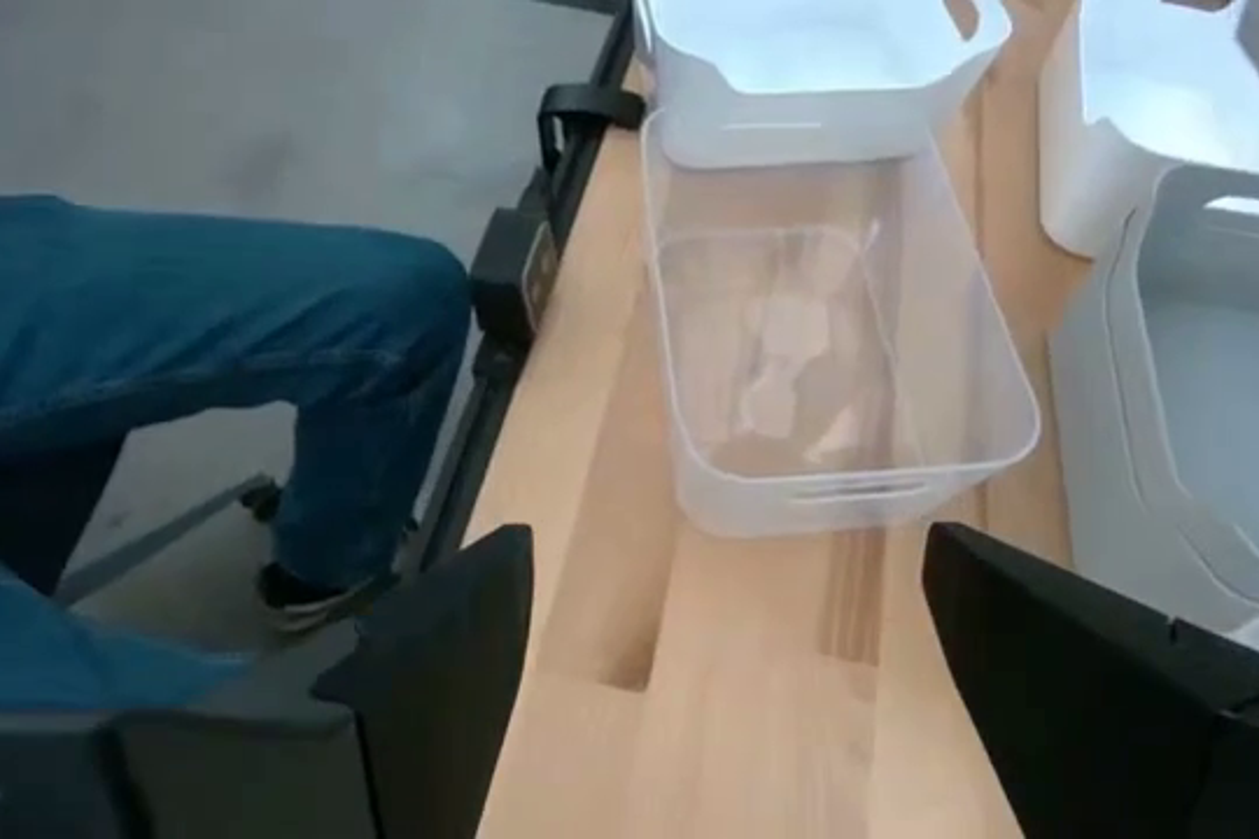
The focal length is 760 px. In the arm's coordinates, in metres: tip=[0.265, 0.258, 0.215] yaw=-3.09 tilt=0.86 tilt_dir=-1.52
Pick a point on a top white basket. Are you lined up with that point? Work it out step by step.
Top white basket: at (835, 57)
Spot straight below the gripper: (683, 733)
Offset right in the picture ≈ 0.098 m
Offset up in the picture ≈ 0.377 m
Picture right, in the arm's axes = (cos(yaw), sin(yaw)) = (cos(-3.09), sin(-3.09)) = (-0.999, -0.052)
Picture up, in the arm's axes = (-sin(yaw), cos(yaw)) = (0.052, -0.999)
Move = offset right * picture right + offset up * picture up = 0.098 * (-0.999, -0.052) + 0.377 * (0.052, -0.999) = (-0.078, -0.382) m
New position = tip + move = (0.265, 0.258) + (-0.078, -0.382) = (0.187, -0.124) m
Length of the move = sqrt((-0.078)^2 + (-0.382)^2) = 0.390 m
Lined up (within 0.02 m)? 0.390 >= 0.02, so no
